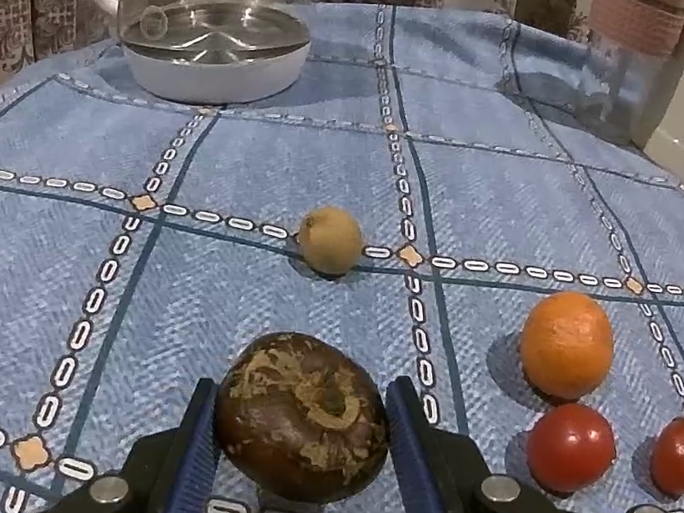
Question: If the dark brown fruit seen at column 302, row 423 rolls and bumps the orange fruit seen at column 566, row 348, does the orange fruit seen at column 566, row 348 get pushed right or left as the camera sees it?
Answer: Right.

Question: Asked to hand over the right-hand one of the two as seen in the picture, which would you give, the dark brown fruit seen at column 302, row 423 or the orange fruit seen at column 566, row 348?
Answer: The orange fruit.

Question: Towing the dark brown fruit seen at column 302, row 423 and the orange fruit seen at column 566, row 348 away from the lens together, is the orange fruit seen at column 566, row 348 the trailing one?
Answer: No.

